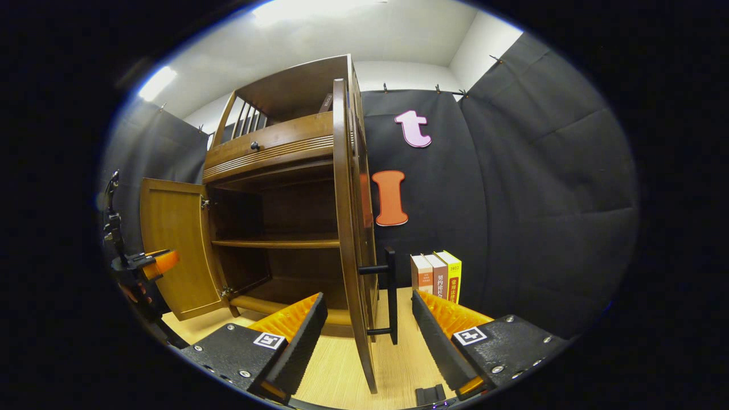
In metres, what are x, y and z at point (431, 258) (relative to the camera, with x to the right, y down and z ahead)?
(0.160, 0.135, 0.406)

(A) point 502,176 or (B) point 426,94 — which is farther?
(B) point 426,94

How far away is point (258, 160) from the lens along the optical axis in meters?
0.330

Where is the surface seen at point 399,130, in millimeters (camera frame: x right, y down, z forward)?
(149, -395, 729)

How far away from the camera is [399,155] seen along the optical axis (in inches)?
28.48

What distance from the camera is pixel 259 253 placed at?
1.986ft

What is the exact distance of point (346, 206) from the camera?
0.347ft

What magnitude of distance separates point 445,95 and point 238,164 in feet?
3.250

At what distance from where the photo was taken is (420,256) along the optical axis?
1.446 feet

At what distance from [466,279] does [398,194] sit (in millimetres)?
520

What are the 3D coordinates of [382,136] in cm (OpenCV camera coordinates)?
(7.2, -36.0, 73.3)

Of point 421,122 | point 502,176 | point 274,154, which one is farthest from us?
point 421,122

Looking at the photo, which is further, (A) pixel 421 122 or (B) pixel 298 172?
(A) pixel 421 122

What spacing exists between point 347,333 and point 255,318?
291 millimetres

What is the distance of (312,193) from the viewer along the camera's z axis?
2.075 ft

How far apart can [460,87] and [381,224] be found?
1.052 meters

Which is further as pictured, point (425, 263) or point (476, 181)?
point (476, 181)

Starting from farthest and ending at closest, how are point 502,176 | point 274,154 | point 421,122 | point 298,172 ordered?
point 421,122 > point 502,176 > point 298,172 > point 274,154

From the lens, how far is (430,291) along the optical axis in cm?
33.4

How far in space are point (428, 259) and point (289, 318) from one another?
1.188 feet

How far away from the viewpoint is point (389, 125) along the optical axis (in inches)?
28.87

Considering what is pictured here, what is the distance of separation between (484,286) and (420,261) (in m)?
0.535

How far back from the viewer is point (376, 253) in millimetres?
710
